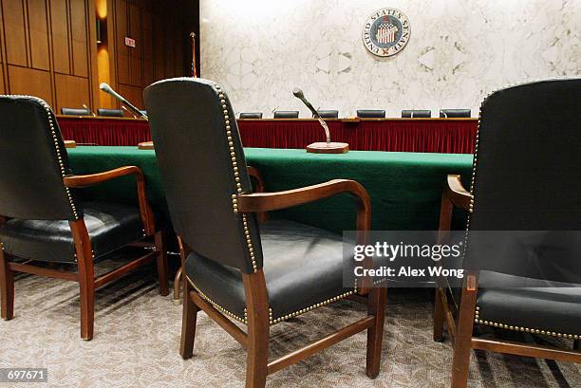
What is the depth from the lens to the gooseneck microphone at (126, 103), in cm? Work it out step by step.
Edge pixels: (99, 84), (147, 119)
Actual size parallel to the image plane ≈ 29.9 cm
Size in pixels = √((147 − 99)² + (119 − 84)²) = 59 px
Focal length ≈ 380 px
Depth = focal length × actual size ÷ size in pixels = 380 × 29.9 ÷ 59 = 192.6 cm
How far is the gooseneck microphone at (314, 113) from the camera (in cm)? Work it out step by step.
Edge pixels: (295, 89), (330, 140)
Actual size parallel to the image plane ≈ 25.7 cm
Size in pixels = √((330 − 295)² + (140 − 89)²) = 62 px
Depth = focal length × actual size ÷ size in pixels = 380 × 25.7 ÷ 62 = 157.5 cm
